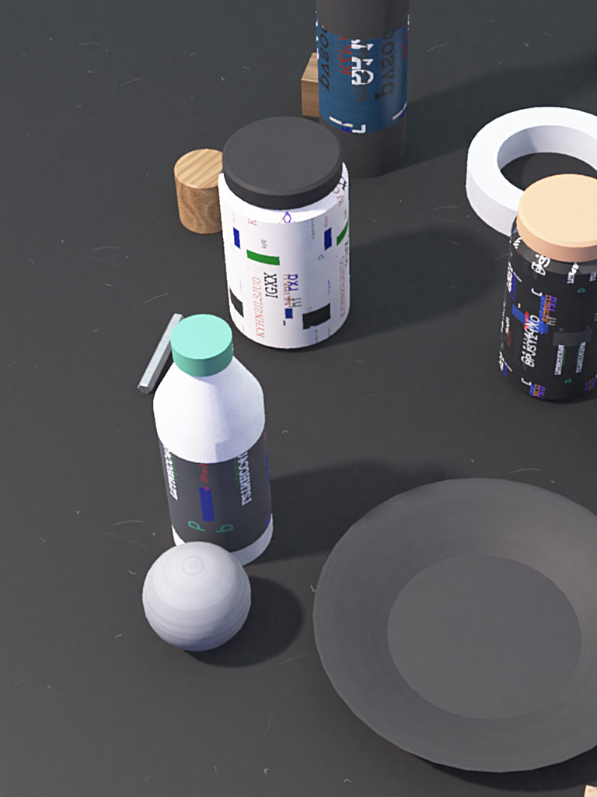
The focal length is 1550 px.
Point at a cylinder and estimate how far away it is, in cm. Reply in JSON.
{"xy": [200, 191], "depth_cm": 101.1}
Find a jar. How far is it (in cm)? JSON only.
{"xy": [553, 290], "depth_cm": 86.0}
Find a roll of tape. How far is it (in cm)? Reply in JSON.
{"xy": [518, 142], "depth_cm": 107.2}
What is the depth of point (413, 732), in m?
0.771
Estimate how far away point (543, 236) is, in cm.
84.1
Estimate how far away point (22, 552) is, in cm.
87.2
